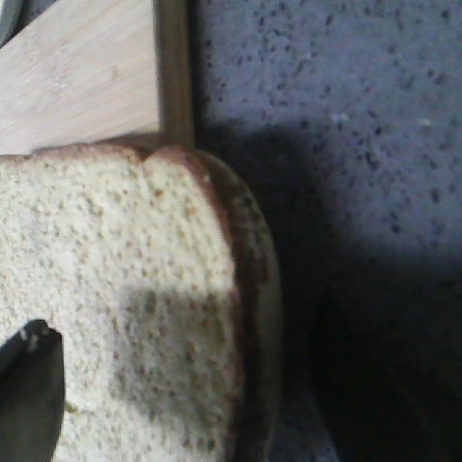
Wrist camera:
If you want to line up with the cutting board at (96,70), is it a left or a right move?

Left.

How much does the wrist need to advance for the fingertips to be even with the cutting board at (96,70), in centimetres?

About 9.1 centimetres, forward only.

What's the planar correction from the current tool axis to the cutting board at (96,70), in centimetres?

Move 3.3 centimetres to the left and 6.1 centimetres up.

